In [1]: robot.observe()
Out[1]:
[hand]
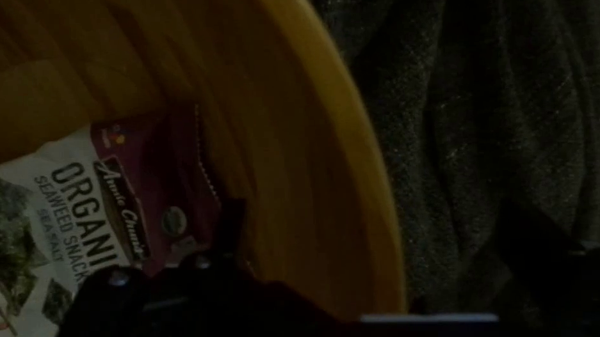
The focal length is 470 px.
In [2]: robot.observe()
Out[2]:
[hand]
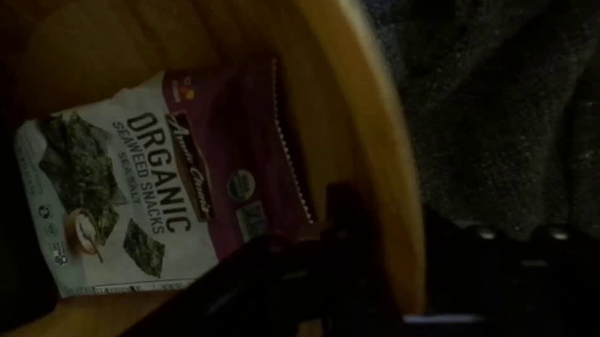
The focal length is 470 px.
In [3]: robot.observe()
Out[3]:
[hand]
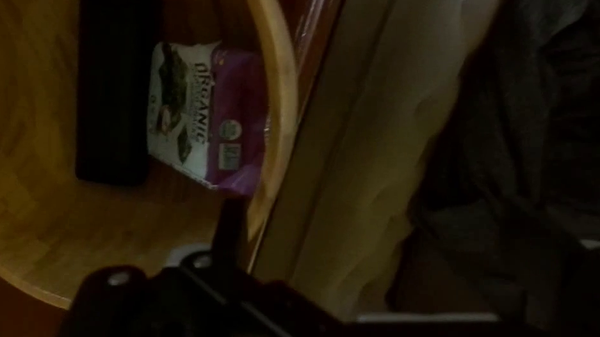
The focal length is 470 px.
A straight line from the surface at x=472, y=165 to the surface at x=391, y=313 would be 43.5 cm long.
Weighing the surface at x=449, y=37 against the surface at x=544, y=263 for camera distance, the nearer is the surface at x=544, y=263.
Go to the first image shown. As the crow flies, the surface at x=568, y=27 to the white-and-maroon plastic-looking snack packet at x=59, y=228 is 38.3 cm.
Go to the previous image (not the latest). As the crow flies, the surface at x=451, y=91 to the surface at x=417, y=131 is 2.8 cm.
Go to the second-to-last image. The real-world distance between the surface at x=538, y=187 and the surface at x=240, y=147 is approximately 19.1 cm.
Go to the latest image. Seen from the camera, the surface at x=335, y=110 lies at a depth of 72.1 cm.
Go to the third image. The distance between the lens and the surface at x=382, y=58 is 68.1 cm.
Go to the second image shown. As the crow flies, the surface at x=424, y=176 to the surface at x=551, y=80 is 8.5 cm.
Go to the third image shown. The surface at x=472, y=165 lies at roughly 79.8 cm from the camera.
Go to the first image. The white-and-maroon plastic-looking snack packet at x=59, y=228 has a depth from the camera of 19.2 cm.
